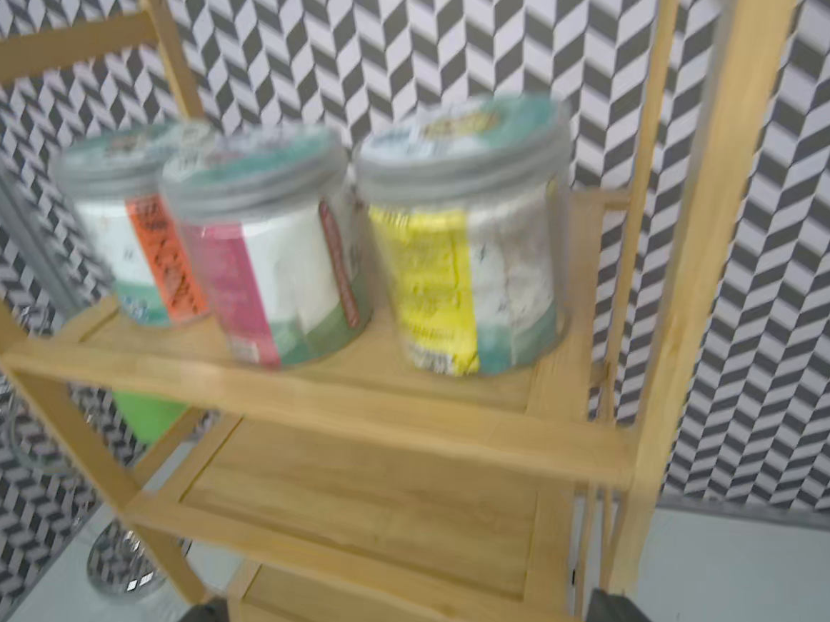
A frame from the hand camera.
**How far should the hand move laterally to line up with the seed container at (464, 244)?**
Right 3.1 cm.

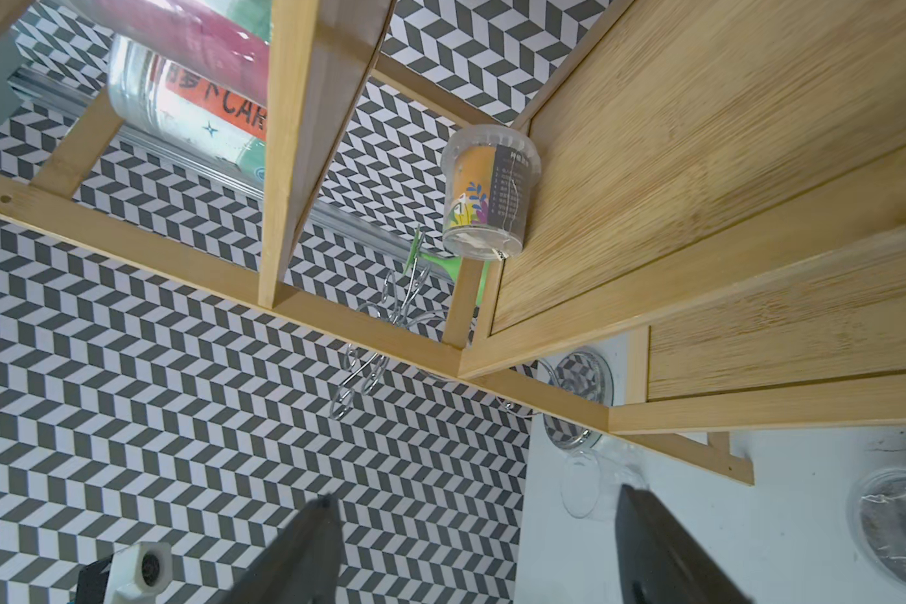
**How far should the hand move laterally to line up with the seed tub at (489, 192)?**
Right 2.9 cm.

